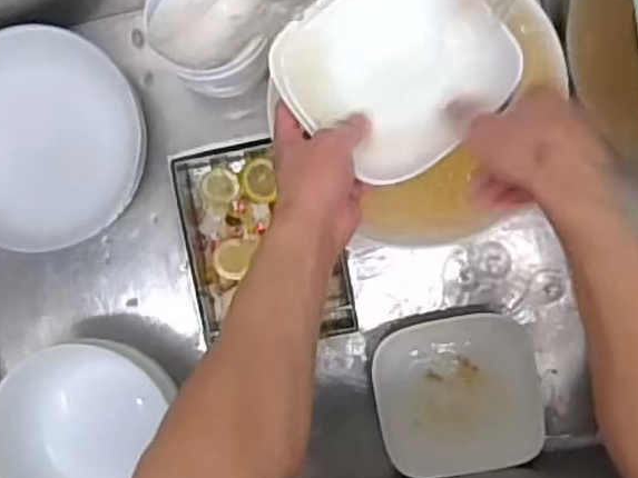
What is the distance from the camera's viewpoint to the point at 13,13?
0.715m

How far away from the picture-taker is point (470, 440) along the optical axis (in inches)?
28.74

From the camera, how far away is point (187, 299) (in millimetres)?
764

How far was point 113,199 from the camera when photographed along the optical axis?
29.47 inches

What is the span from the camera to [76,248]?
29.59 inches

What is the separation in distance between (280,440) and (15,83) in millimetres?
469

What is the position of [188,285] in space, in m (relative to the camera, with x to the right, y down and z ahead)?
(-0.133, 0.047, 0.764)

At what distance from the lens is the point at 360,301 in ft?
2.488

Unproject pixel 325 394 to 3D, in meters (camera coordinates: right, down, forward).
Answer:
(0.007, 0.165, 0.795)

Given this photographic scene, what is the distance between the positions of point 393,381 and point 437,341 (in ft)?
0.195

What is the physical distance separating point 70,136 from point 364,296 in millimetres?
328

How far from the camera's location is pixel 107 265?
2.489 feet

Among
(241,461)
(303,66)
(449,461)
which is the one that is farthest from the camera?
(449,461)

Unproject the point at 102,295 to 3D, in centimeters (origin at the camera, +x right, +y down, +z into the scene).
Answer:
(-22.2, 5.8, 76.4)

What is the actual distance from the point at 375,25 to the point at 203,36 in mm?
147

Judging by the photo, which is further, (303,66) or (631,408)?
(303,66)

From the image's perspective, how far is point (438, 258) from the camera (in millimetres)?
750

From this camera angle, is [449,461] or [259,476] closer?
[259,476]

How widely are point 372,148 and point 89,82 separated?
0.299m

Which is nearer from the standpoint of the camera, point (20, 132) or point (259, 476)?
point (259, 476)

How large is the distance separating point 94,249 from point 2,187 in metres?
0.105

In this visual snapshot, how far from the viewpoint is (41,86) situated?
2.369 ft

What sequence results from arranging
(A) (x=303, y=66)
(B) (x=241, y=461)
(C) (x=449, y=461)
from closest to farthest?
(B) (x=241, y=461) < (A) (x=303, y=66) < (C) (x=449, y=461)
